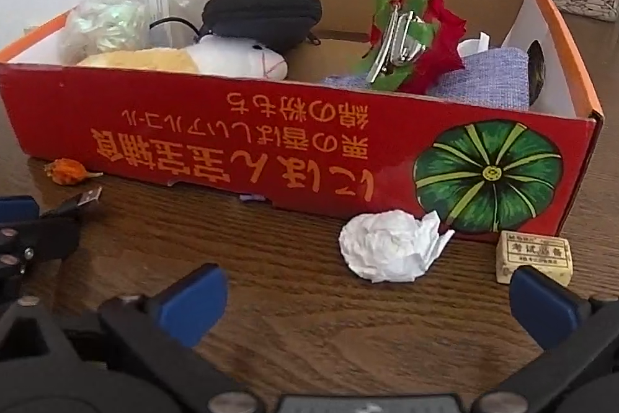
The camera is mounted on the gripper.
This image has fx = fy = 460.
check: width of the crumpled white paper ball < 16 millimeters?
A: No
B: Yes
A
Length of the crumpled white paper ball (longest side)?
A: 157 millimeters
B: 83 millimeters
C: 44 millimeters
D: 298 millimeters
C
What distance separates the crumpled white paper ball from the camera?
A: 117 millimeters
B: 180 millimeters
B
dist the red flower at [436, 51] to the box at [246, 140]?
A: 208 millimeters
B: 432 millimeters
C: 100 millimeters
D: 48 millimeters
C
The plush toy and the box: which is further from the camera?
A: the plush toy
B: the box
A
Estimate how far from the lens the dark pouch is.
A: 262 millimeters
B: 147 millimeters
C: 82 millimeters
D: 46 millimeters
A
